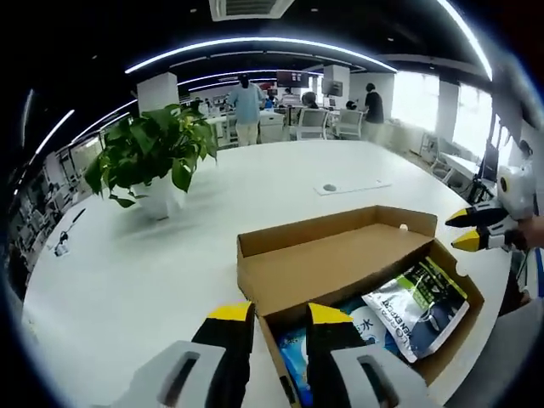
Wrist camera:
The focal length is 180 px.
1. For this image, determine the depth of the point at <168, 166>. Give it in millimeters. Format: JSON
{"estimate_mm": 340}
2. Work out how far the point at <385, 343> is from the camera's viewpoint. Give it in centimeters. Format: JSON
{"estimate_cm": 14.8}
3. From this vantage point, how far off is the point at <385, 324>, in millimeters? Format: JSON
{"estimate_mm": 151}
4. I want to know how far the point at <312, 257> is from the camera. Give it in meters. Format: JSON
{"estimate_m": 0.259}
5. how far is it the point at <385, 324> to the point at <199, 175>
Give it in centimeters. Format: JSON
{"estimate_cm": 70.8}
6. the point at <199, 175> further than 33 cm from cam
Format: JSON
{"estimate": true}
